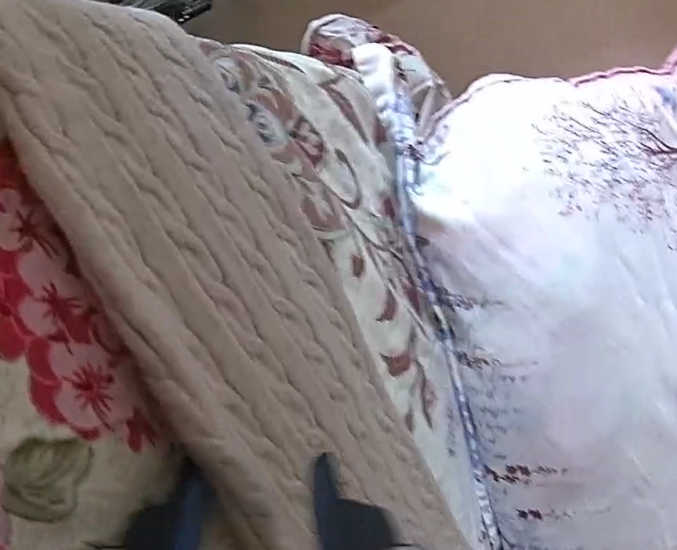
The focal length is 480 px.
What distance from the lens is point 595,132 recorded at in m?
0.25

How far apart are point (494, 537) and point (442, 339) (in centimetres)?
16.7

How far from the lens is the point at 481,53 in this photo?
2.923 feet

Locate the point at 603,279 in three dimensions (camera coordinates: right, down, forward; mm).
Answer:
(152, -3, 246)

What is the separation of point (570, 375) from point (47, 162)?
268 mm

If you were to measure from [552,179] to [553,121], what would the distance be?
0.131ft

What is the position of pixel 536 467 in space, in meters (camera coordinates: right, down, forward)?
(0.130, 0.115, 0.270)

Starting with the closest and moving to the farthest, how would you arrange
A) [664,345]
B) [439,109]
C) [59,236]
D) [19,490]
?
[19,490] → [59,236] → [664,345] → [439,109]

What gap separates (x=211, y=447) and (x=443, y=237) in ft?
0.65

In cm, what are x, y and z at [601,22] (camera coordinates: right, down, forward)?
(54.1, -52.2, 76.8)

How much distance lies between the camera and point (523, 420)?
0.27m

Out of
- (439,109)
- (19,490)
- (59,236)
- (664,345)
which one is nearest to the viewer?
(19,490)

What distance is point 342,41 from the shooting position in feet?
0.99

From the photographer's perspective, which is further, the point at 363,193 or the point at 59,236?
the point at 363,193

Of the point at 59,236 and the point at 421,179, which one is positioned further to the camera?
the point at 421,179

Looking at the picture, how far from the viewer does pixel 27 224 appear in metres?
0.09

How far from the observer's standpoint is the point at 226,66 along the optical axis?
0.17 meters

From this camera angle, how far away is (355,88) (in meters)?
0.27

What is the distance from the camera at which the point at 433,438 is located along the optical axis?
0.870ft

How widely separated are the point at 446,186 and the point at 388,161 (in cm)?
3.7

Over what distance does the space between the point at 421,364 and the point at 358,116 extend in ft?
0.47

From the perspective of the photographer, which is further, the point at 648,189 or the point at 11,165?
the point at 648,189

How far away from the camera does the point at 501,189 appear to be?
0.850 feet
